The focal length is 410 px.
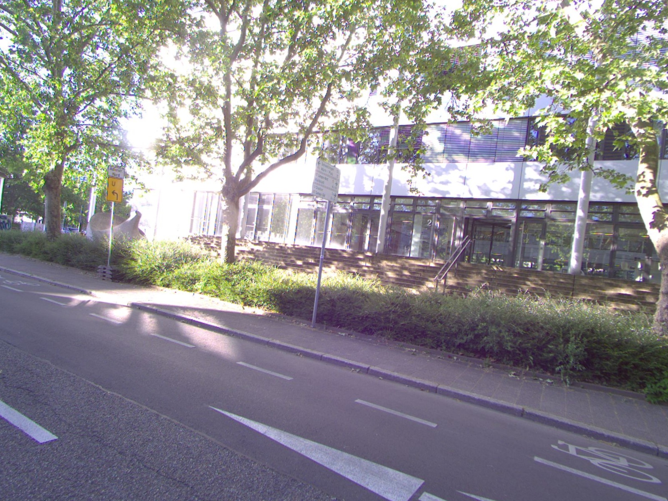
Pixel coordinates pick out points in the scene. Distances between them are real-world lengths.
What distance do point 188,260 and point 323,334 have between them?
6.50 m

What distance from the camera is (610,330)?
22.8 ft

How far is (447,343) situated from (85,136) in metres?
17.2

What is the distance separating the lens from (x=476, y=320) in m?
7.89

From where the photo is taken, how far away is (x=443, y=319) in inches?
337

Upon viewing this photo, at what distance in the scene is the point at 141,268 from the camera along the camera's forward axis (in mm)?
12298

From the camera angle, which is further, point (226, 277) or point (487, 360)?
point (226, 277)

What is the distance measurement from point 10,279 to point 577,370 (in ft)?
45.6

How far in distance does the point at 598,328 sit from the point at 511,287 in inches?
300

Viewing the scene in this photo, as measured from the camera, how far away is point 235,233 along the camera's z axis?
38.8 feet

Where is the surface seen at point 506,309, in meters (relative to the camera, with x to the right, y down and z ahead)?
(3.71, 1.23, 9.07)

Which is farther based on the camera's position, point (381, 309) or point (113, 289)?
point (113, 289)

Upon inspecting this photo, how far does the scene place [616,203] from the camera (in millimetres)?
17976

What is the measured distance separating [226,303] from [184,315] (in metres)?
1.92

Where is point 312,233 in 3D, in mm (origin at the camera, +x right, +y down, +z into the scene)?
(-1454, -1088, 26806)

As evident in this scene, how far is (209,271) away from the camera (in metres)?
11.6

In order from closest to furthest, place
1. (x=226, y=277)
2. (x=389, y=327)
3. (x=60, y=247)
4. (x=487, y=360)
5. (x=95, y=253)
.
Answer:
(x=487, y=360), (x=389, y=327), (x=226, y=277), (x=95, y=253), (x=60, y=247)

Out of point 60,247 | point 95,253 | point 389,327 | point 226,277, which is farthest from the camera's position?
point 60,247

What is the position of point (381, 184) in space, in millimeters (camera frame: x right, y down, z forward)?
(2591, -3510, 22986)

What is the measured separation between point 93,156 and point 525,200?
808 inches

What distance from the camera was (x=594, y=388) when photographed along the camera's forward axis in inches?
266

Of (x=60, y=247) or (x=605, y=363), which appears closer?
(x=605, y=363)

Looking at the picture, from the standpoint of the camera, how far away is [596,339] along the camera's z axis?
22.4 feet
